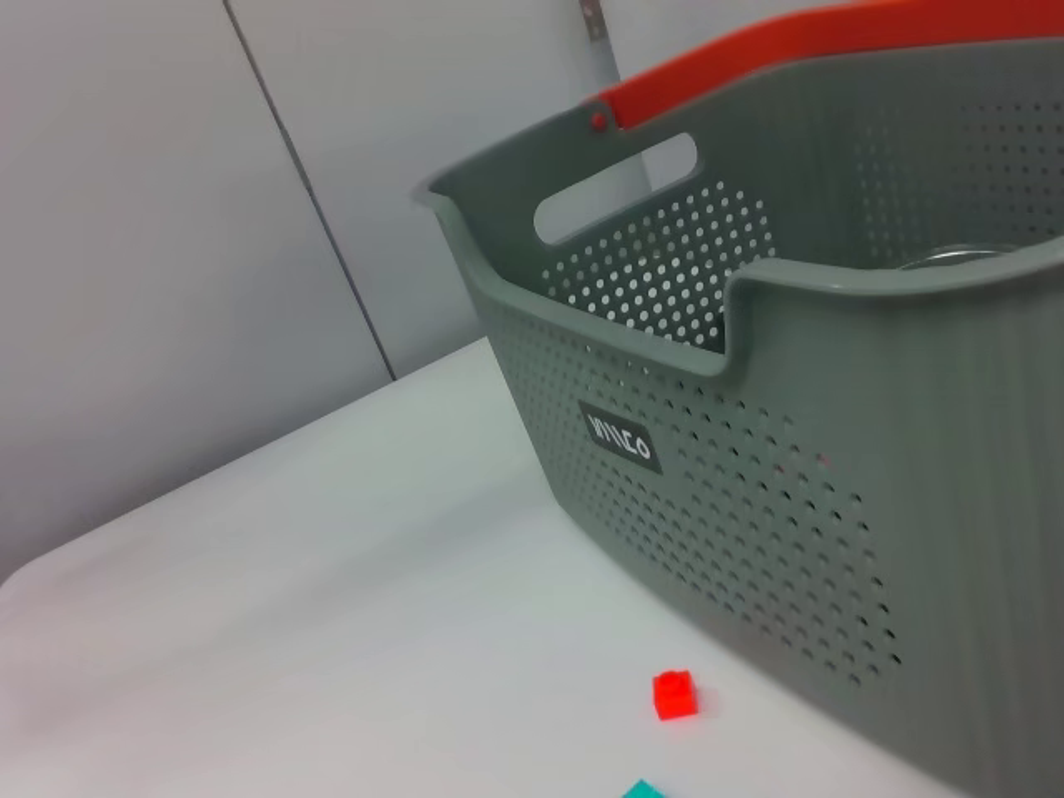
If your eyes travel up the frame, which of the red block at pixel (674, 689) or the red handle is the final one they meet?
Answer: the red handle
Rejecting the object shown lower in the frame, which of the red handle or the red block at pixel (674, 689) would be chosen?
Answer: the red handle
